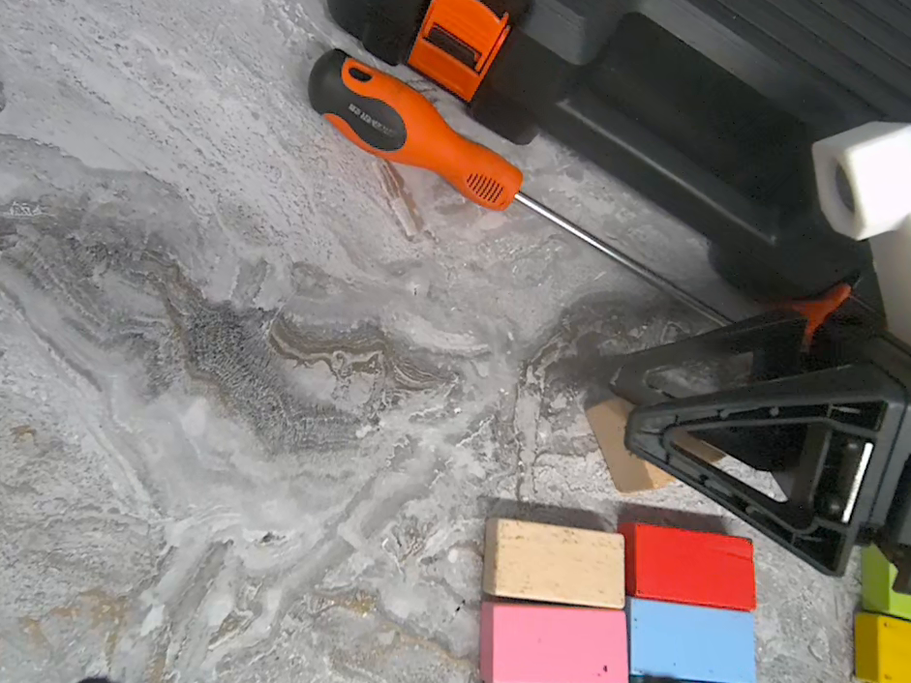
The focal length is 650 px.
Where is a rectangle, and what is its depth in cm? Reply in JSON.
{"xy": [542, 644], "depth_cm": 26.8}
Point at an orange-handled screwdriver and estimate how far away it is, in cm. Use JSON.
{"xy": [380, 112], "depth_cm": 29.6}
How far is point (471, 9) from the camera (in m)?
0.278
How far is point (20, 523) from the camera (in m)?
0.251
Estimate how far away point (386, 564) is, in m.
0.276
